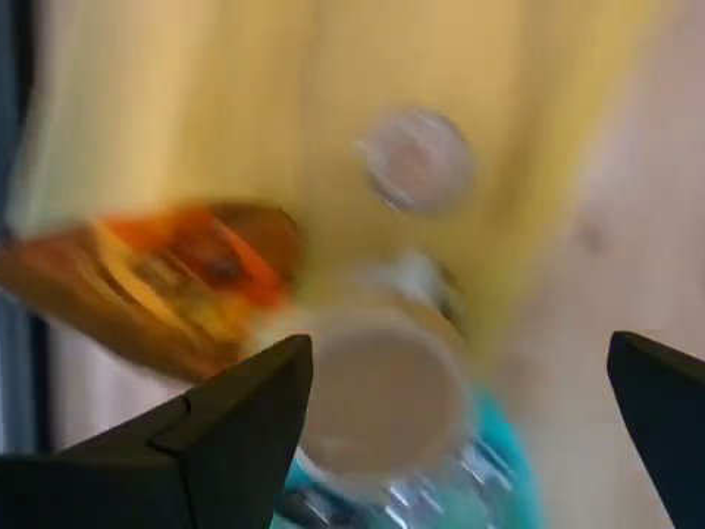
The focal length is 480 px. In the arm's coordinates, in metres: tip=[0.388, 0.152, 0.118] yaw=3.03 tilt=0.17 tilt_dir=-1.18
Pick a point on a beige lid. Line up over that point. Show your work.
Beige lid: pixel (385, 397)
Going straight down, the gripper lands at: (461, 254)
Error right in the image ≈ -0.021 m
Error up in the image ≈ -0.020 m
Image right, in the arm's axes = (cos(yaw), sin(yaw)) = (cos(3.03), sin(3.03)) = (-0.994, 0.111)
Image up, in the arm's axes = (-sin(yaw), cos(yaw)) = (-0.111, -0.994)
Move = error right * image right + error up * image up = -0.021 * (-0.994, 0.111) + (-0.020) * (-0.111, -0.994) = (0.023, 0.018) m
New position = tip + move = (0.388, 0.152) + (0.023, 0.018) = (0.411, 0.170) m
Distance to move = sqrt(0.023^2 + 0.018^2) = 0.029 m
Lined up already (within 0.02 m)? 0.029 >= 0.02, so no
